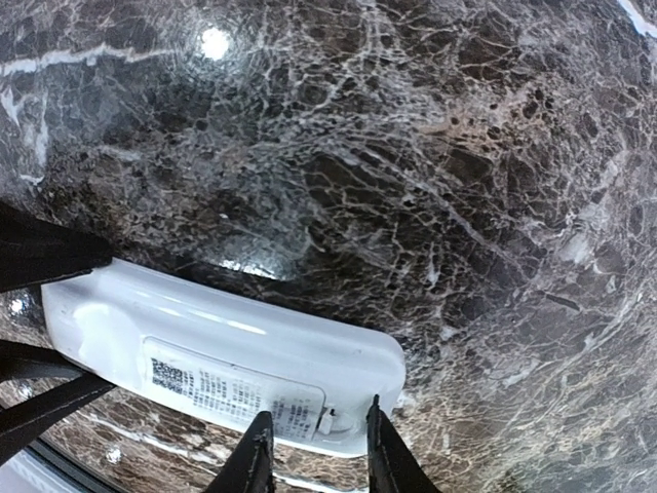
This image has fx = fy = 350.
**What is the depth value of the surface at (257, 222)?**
10.2 cm

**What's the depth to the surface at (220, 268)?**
10.8 cm

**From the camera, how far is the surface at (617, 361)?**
10.4 cm

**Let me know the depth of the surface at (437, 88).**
8.5 cm

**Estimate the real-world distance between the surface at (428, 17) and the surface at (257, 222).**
7.7 cm

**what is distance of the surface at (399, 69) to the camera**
8.4 cm

